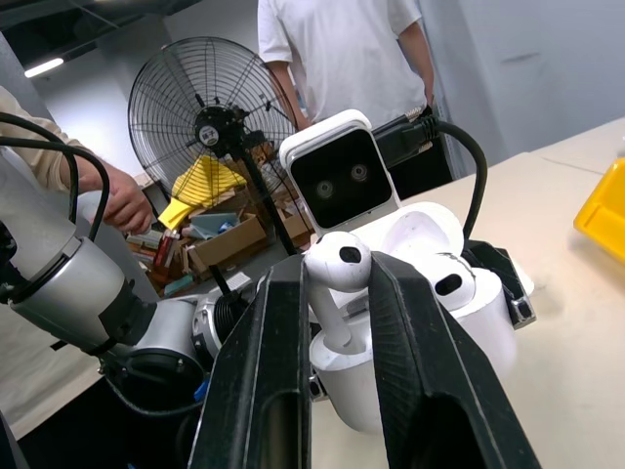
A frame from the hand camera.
(1) Would you say the case located at <484, 320> lies more than 20cm from where the camera is?
Solution: no
(2) depth of the point at <406, 15>
[centimetres] Tell me briefly.
Solution: The depth is 106.6cm.
(3) depth check: the point at <104, 336> beyond the point at <338, 26>?
Solution: no
(4) Could you estimate how far the point at <156, 353> is from the camera (centimetres)? Tell me briefly.
Solution: The point at <156, 353> sits about 27.4cm away.
